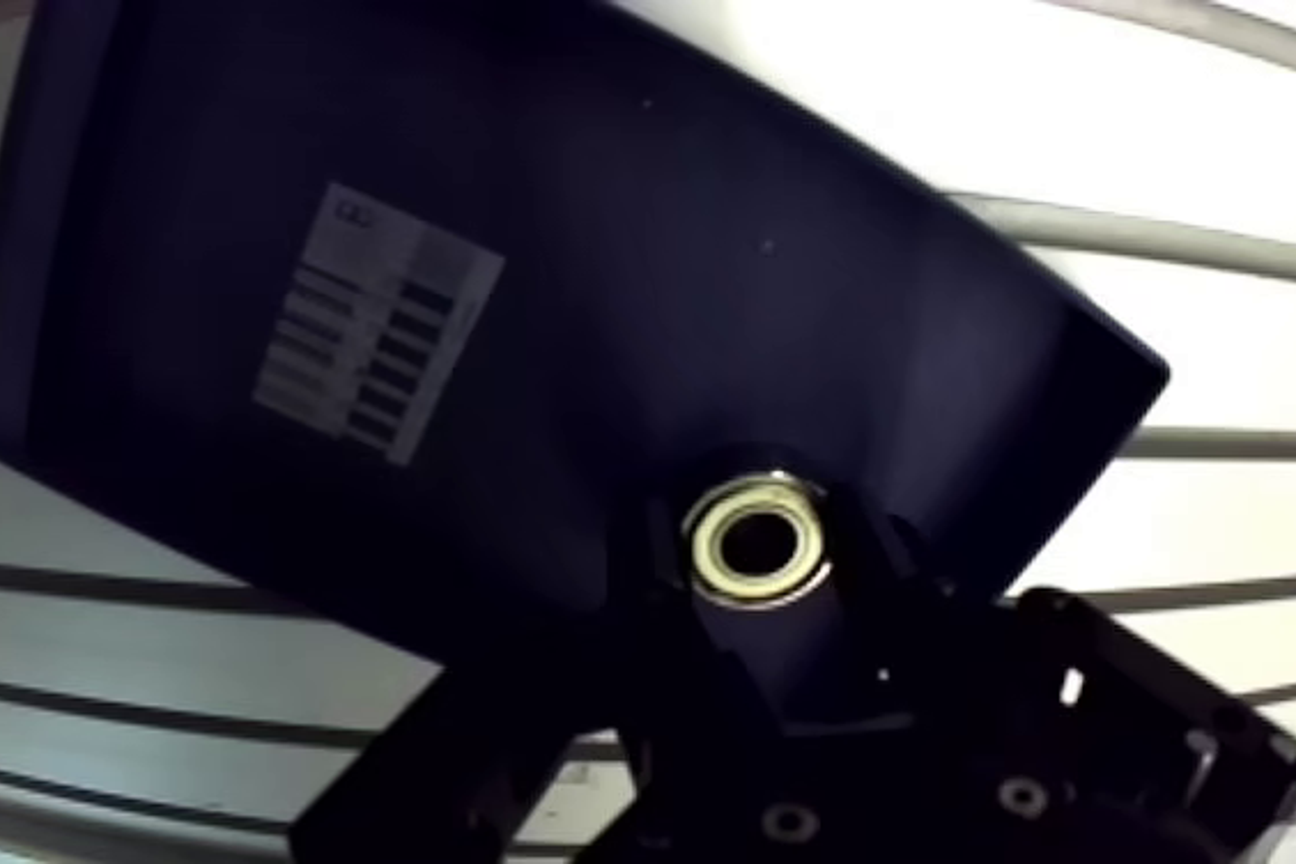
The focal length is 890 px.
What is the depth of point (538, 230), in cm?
15.7
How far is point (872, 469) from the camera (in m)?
0.181
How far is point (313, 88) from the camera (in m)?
0.143
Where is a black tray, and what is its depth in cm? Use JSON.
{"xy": [552, 251], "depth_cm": 15.8}
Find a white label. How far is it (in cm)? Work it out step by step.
Position in the image: (375, 322)
Endpoints: (289, 289), (455, 363)
Apparent span = sqrt((455 - 289)^2 + (363 - 289)^2) = 182 px
Actual span: about 3.6 cm
Depth = focal length * actual span / apparent span = 890 * 3.6 / 182 = 17.6 cm
